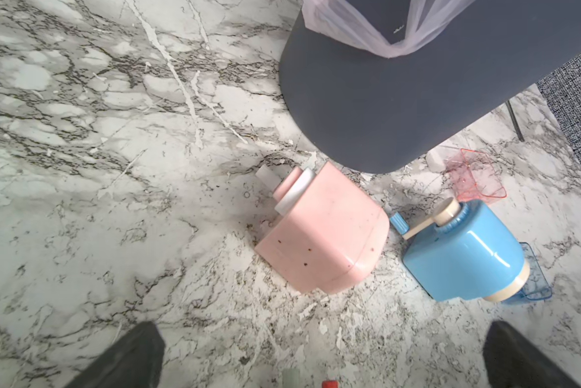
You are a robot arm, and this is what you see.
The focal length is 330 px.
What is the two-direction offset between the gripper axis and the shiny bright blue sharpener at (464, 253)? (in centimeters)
11.7cm right and 10.0cm down
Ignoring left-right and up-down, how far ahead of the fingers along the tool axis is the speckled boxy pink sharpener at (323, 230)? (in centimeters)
9.2cm
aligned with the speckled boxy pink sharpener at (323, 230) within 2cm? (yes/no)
no
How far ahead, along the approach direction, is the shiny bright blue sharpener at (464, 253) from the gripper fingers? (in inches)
5.4in
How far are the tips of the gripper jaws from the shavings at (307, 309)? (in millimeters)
164mm
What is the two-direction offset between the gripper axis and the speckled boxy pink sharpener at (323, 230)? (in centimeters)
0.4cm right and 4.1cm down
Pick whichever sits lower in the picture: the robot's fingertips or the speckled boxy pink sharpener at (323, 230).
the robot's fingertips
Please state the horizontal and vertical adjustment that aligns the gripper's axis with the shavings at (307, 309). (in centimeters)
0.6cm left and 12.4cm down
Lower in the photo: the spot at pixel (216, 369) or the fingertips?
the spot at pixel (216, 369)
